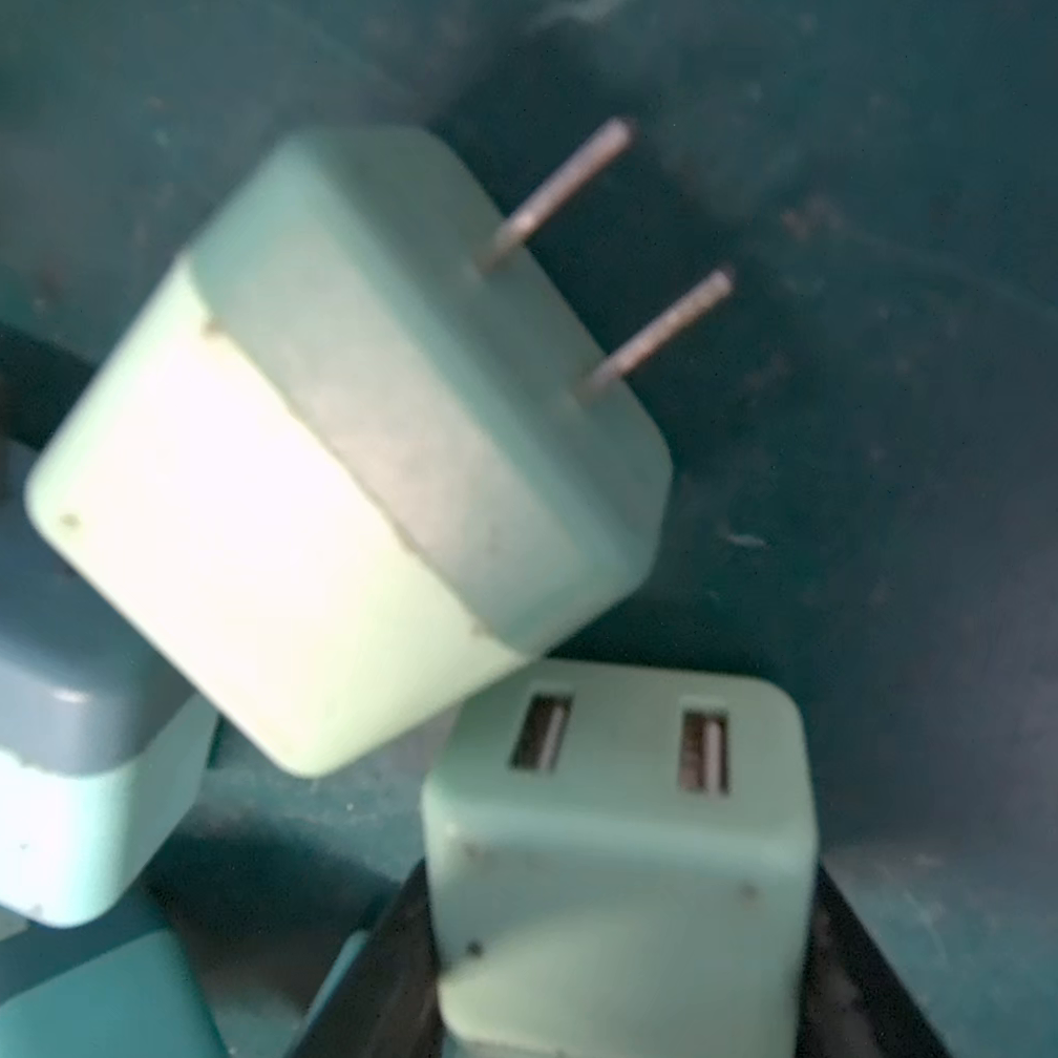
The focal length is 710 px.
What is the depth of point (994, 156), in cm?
6.3
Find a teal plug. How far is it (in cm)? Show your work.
Position in the image: (617, 788)
Edges: (429, 877), (808, 919)
Size in the image = √((808 - 429)² + (919 - 877)²) = 381 px
True size ≈ 3.8 cm
Depth = focal length × true size / size in the image = 710 × 3.8 / 381 = 7.1 cm
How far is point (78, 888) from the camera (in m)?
0.085
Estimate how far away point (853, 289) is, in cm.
6.9
